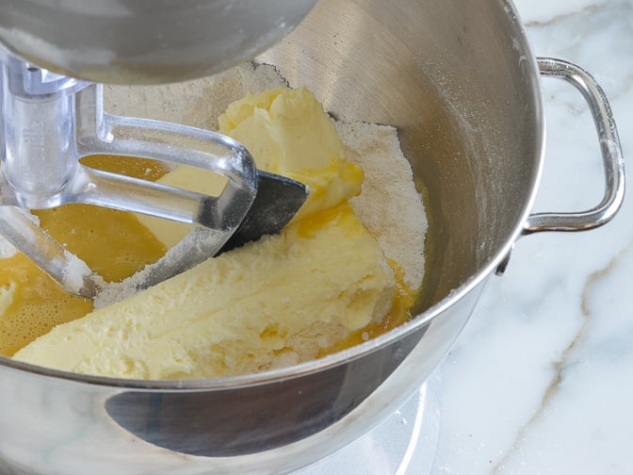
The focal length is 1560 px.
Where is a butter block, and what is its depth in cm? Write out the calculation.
Location: (235, 310)
Edge pixels: (17, 358), (387, 265)
Size in pixels = √((387 − 17)² + (358 − 265)²) = 382 px
Physical size ≈ 14.0 cm
Depth = focal length × physical size / size in pixels = 1560 × 14.0 / 382 = 57.2 cm
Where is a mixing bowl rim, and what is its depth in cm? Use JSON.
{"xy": [89, 379], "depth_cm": 43.9}
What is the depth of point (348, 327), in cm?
58.1
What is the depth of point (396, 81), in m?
0.641
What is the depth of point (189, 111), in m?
0.665
